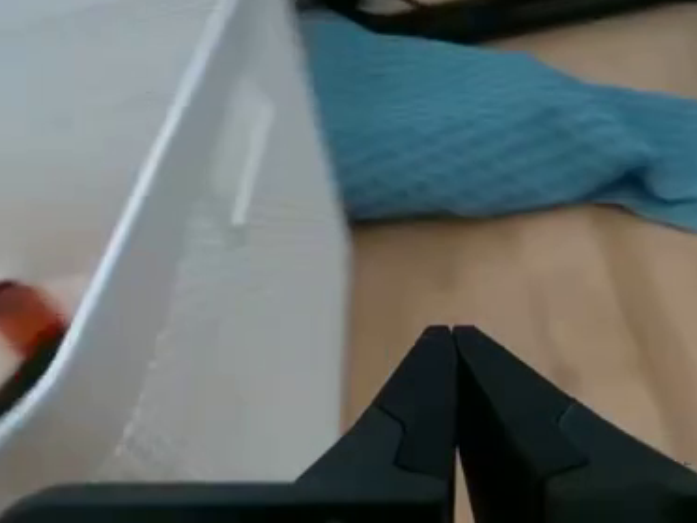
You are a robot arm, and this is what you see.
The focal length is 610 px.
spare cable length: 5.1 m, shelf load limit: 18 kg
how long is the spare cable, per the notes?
The spare cable is 5.1 m long.
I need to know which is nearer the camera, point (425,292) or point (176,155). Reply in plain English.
Pretty sure it's point (176,155).
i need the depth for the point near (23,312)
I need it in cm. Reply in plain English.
Approximately 42.8 centimetres.
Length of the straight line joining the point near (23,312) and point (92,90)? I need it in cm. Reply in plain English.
16.1 centimetres
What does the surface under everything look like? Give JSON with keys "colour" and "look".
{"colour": "light tan", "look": "wood-like"}
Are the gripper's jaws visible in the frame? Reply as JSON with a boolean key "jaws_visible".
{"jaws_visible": true}
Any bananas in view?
No, none in view.
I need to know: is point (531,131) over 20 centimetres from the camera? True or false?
true
